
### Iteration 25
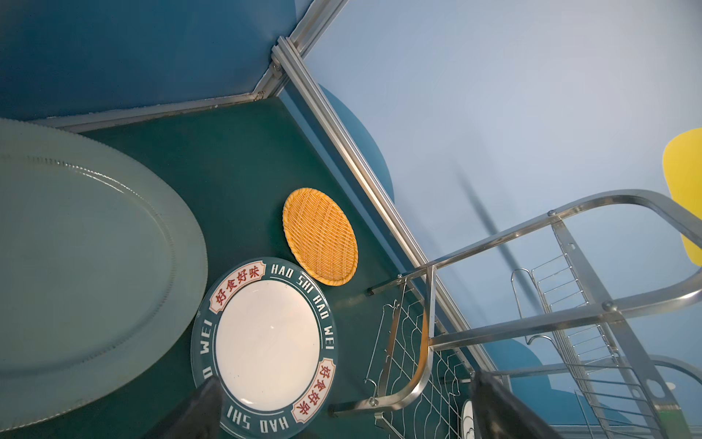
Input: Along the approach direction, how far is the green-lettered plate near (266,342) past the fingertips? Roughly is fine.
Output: 15 centimeters.

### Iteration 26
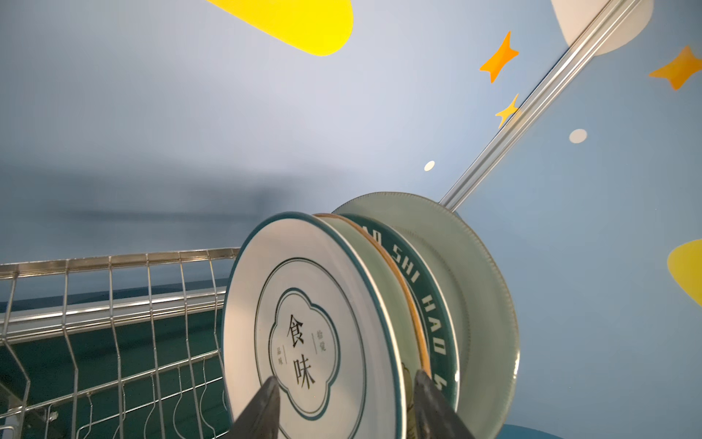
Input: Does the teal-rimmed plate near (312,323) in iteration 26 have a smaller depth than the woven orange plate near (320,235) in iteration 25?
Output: Yes.
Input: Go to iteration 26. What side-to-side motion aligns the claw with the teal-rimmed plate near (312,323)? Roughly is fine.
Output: Left by 2 centimeters.
